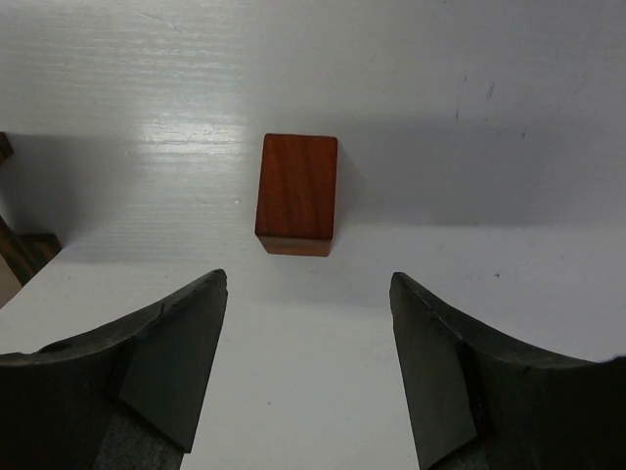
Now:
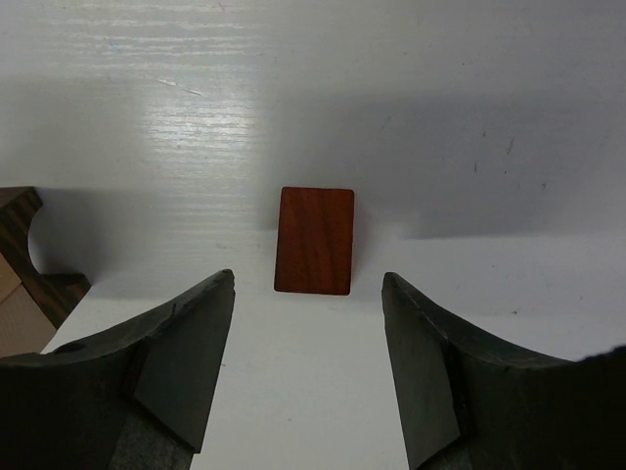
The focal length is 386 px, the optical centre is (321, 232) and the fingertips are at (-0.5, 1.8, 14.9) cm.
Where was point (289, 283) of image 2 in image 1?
[270, 227]
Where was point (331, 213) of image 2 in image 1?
[314, 159]
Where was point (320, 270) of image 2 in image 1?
[302, 215]
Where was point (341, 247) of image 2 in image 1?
[324, 192]
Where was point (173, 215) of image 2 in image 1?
[152, 166]
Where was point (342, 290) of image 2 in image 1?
[325, 234]
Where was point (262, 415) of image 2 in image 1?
[242, 397]
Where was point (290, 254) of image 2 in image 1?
[272, 198]
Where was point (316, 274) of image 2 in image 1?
[298, 219]
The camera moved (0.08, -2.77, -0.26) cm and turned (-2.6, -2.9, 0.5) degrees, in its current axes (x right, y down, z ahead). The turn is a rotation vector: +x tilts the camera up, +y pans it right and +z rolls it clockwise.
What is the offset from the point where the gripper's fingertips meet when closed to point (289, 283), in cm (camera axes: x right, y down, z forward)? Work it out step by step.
In image 1: (270, 227)
Lens distortion: small
Without the rotation = (270, 227) rotated by (2.6, 2.9, -0.5) degrees = (290, 210)
Parallax in y = 210 - 283 = -73 px
Pixels from centre = 210 - 232 = -22 px
Depth = (focal length * move down - pixels from centre * move ahead) / parallax = (386 * (-2.77) - (-22) * (-0.26)) / (-73) = (-1069.22 - 5.72) / (-73) = -1074.94 / (-73) = 14.7 cm
Right of the camera = (x - centre x) * depth / focal length = (289 - 321) * 14.7 / 386 = -1.2 cm
Down from the camera = (y - centre y) * depth / focal length = (283 - 232) * 14.7 / 386 = 1.9 cm
From the fingertips = (right, down, depth) - fingertips = (-1.2, 1.9, 14.7) - (-0.5, 1.8, 14.9) = (-0.7, 0.1, -0.2) cm
Between the fingers? yes
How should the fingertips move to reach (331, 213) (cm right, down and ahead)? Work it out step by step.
In image 1: (314, 159)
Lens distortion: small
Without the rotation = (314, 159) rotated by (2.6, 2.9, -0.5) degrees = (333, 141)
Parallax in y = 141 - 213 = -72 px
Pixels from centre = 141 - 232 = -91 px
Depth = (focal length * move down - pixels from centre * move ahead) / parallax = (386 * (-2.77) - (-91) * (-0.26)) / (-72) = (-1069.22 - 23.66) / (-72) = -1092.88 / (-72) = 15.2 cm
Right of the camera = (x - centre x) * depth / focal length = (331 - 321) * 15.2 / 386 = 0.4 cm
Down from the camera = (y - centre y) * depth / focal length = (213 - 232) * 15.2 / 386 = -0.7 cm
From the fingertips = (right, down, depth) - fingertips = (0.4, -0.7, 15.2) - (-0.5, 1.8, 14.9) = (0.9, -2.5, 0.3) cm
Between the fingers? no
